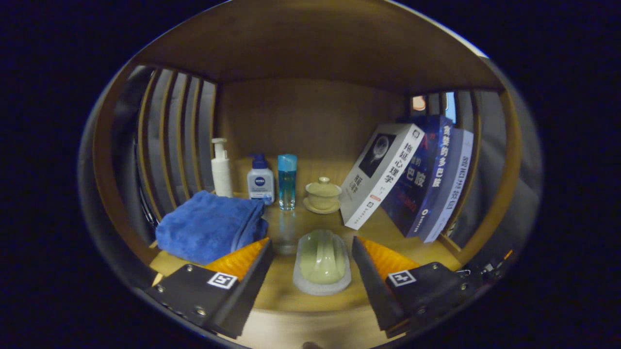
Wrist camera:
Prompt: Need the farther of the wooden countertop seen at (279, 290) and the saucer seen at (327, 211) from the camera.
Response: The saucer

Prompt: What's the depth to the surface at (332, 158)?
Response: 39.9 cm

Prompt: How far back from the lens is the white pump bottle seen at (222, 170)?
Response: 30.6 cm

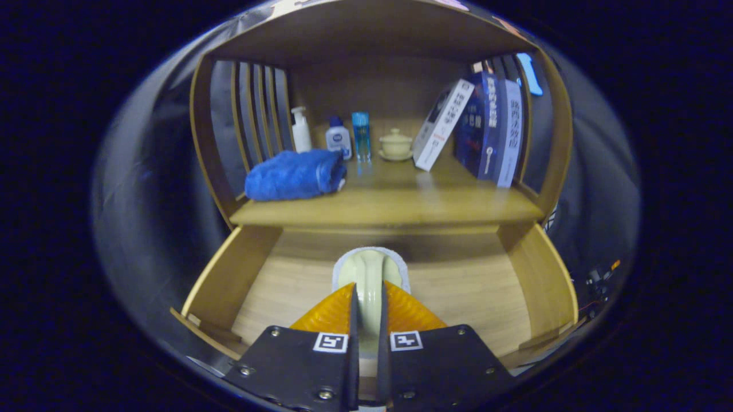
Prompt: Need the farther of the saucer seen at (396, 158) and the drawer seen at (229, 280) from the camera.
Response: The saucer

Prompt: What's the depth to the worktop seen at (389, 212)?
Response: 25.3 cm

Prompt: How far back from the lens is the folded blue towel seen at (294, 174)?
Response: 26.9 cm

